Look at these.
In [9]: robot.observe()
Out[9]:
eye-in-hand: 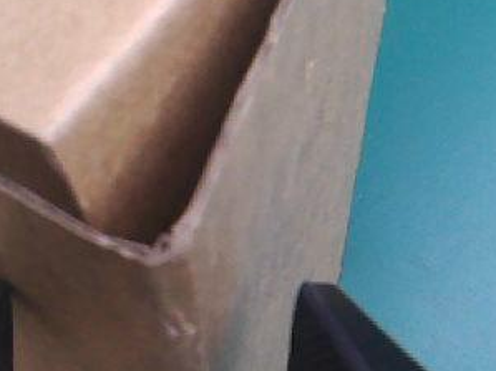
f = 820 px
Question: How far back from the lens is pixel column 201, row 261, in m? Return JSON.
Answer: {"answer_m": 0.101}

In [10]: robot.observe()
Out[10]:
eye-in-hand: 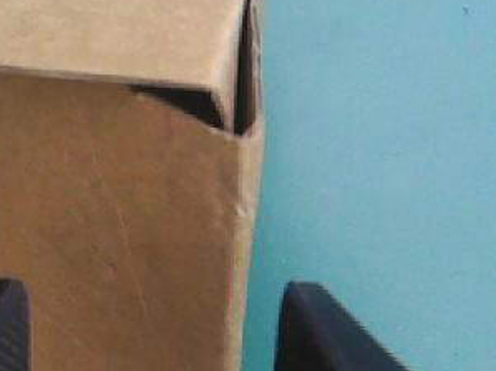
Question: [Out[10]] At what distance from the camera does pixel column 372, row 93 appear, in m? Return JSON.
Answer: {"answer_m": 0.341}

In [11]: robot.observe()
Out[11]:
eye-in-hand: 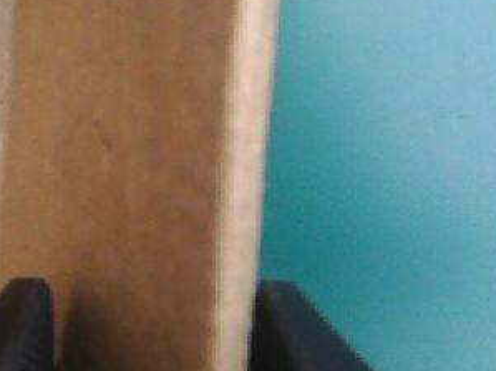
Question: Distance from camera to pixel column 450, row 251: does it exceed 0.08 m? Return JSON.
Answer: {"answer": true}

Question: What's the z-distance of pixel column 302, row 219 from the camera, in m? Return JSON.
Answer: {"answer_m": 0.182}

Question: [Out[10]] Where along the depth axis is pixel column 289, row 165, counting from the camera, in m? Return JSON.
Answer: {"answer_m": 0.339}

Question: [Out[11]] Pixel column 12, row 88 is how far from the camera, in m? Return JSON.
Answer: {"answer_m": 0.171}

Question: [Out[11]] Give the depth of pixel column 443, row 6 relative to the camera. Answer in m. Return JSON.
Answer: {"answer_m": 0.176}

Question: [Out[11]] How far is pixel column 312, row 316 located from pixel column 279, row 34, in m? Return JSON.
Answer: {"answer_m": 0.084}

